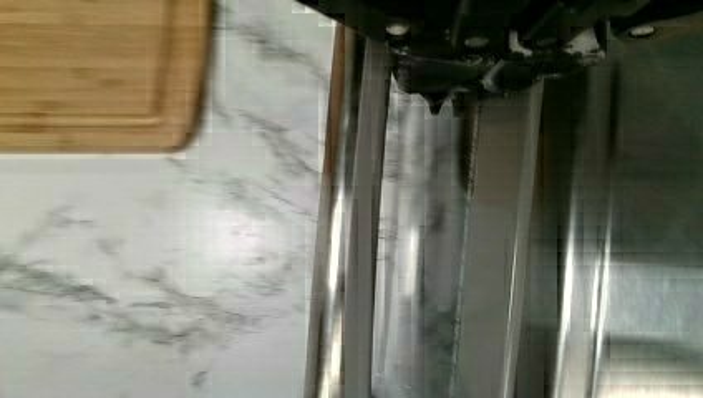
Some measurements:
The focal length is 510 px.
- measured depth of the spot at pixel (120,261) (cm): 35.5
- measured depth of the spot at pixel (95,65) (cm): 33.9
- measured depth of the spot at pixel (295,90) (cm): 36.3
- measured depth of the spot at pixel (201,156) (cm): 35.9
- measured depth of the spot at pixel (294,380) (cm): 35.6
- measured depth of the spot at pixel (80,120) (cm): 33.8
